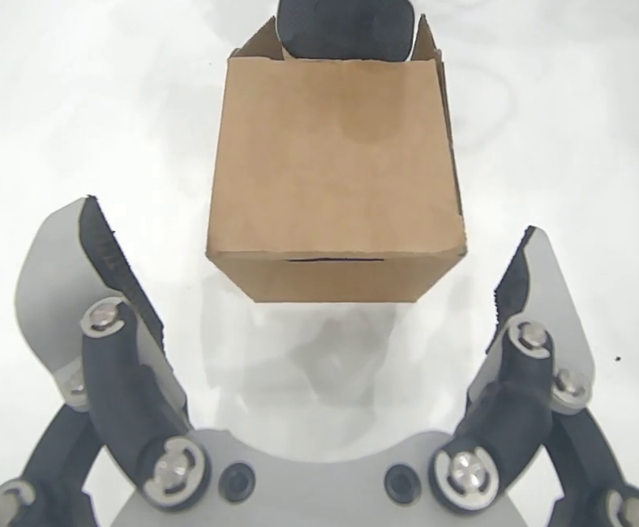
### depth from camera for the carton seen at (333,173)
Measure in cm. Format: JSON
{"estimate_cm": 12.6}

### Estimate the camera's range to the point at (33,230). Measure in cm. Format: JSON
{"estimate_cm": 20.9}

### Is the point at (63,65) more remote from the camera than the point at (409,318)? Format: JSON
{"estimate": true}

### I'm trying to tell which is farther from the camera, the point at (505,418) or the point at (585,320). Format: JSON
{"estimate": "point at (585,320)"}

### Which one is closer to the lens, the point at (461,135) or the point at (408,404), in this image? Format: JSON
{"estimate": "point at (408,404)"}

### What's the 3D distance the point at (408,404) to the carton seen at (333,173), in cm? Format: JSON
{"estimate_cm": 11.5}

